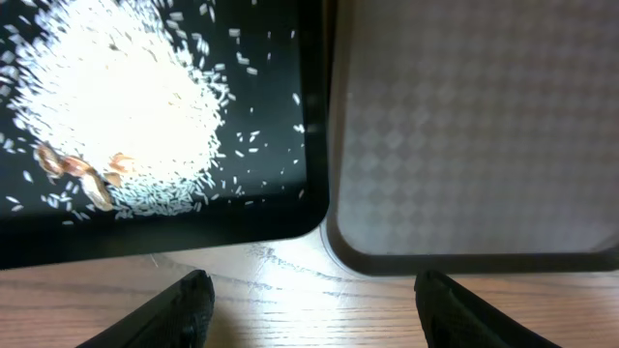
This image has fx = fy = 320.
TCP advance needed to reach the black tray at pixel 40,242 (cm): 8.9
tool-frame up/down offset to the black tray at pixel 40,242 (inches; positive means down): 2.2
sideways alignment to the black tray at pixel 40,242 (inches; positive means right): -6.9
